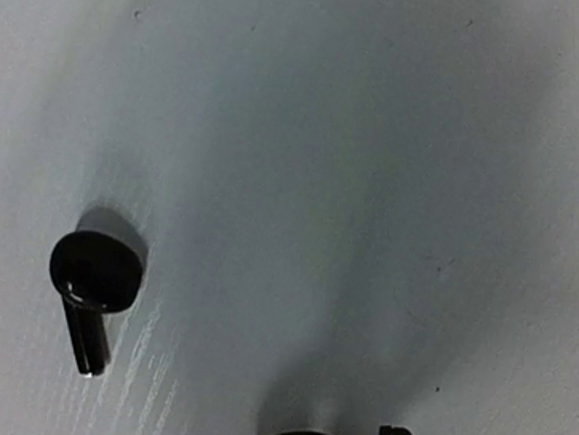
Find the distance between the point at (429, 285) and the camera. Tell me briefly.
Roughly 100 mm.
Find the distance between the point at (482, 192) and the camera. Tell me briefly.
Roughly 97 mm.
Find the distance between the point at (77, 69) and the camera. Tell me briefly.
Roughly 106 mm.
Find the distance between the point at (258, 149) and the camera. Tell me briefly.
Roughly 102 mm.
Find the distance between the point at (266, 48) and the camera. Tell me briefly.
Roughly 100 mm.
